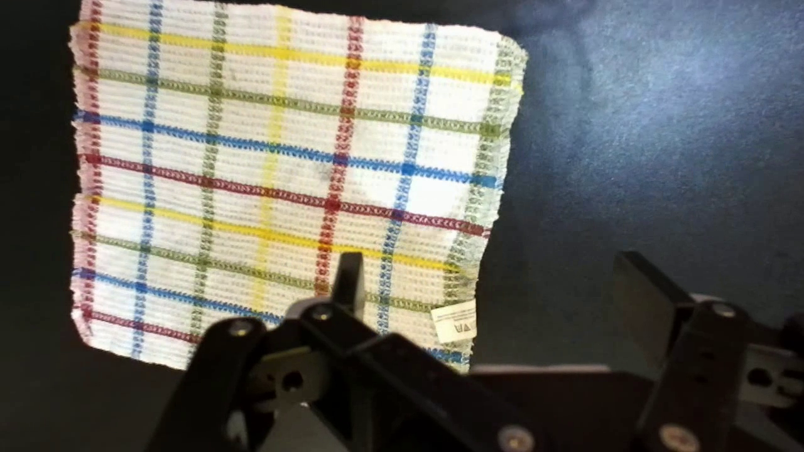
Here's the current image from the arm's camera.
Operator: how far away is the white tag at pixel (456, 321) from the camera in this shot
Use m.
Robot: 0.287 m
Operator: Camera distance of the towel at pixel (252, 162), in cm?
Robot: 29.6 cm
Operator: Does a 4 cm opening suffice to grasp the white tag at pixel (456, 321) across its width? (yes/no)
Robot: yes
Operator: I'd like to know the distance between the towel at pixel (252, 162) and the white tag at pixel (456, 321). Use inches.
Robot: 6.5 in
